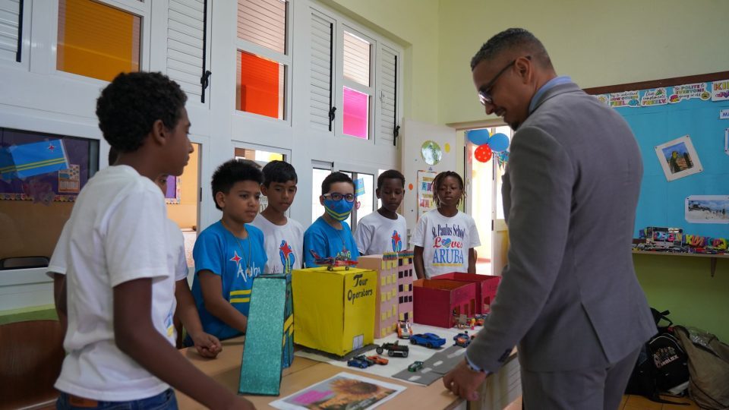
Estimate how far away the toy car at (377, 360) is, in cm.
143.5
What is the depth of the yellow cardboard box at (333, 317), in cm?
153.0
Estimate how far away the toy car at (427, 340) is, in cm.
165.0
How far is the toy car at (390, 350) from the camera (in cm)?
152.3
